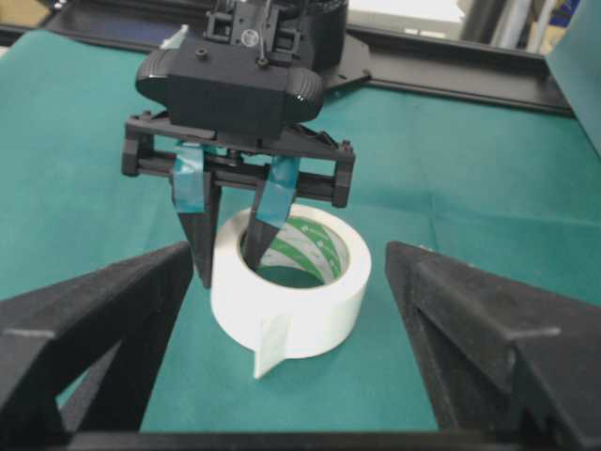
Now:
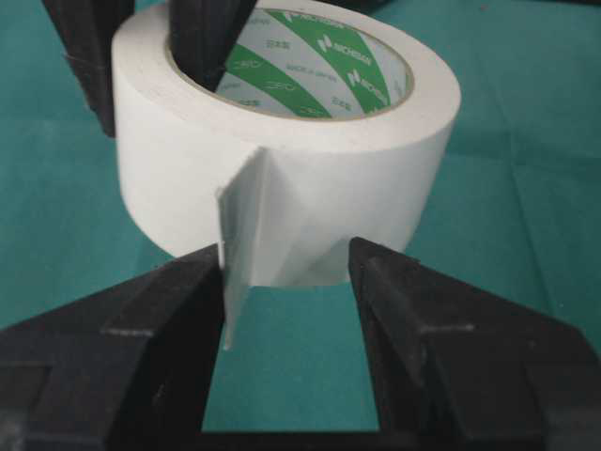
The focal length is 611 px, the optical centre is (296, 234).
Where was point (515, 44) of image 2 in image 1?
[440, 132]
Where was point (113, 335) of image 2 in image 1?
on the gripper
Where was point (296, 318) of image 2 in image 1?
hidden
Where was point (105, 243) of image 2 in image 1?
[113, 251]
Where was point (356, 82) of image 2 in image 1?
moved
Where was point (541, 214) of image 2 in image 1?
[451, 251]
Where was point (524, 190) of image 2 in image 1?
[439, 234]
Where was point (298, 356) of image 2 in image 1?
hidden
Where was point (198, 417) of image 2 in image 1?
on the gripper
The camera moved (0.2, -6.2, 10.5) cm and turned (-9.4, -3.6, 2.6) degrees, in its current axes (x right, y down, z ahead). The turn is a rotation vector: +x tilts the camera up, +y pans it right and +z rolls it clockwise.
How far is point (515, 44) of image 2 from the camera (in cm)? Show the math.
Match in image 1: (440, 132)
Lens distortion: small
Corrected for the turn = (440, 132) rotated by (9.4, 3.6, -2.6) degrees = (481, 14)
Parallax in x = 481 - 515 = -34 px
Pixels from centre = 481 - 296 = 185 px
Depth = (focal length * move right - pixels from centre * move ahead) / parallax = (611 * 0.2 - 185 * 10.5) / (-34) = (122.2 - 1942.5) / (-34) = -1820.3 / (-34) = 53.5 cm
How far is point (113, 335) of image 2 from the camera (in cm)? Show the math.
Match in image 1: it moves with the camera, so can't triangulate
Estimated depth ~ 8.8 cm
